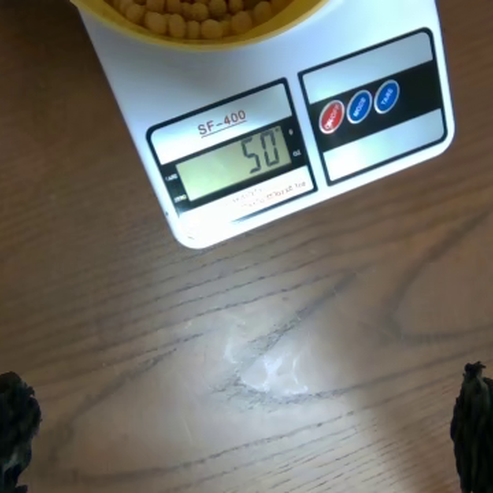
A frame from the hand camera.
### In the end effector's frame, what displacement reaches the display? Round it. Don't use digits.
Right zero inches; up one inch; forward five inches

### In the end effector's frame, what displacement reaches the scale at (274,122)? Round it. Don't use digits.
Right zero inches; up one inch; forward five inches

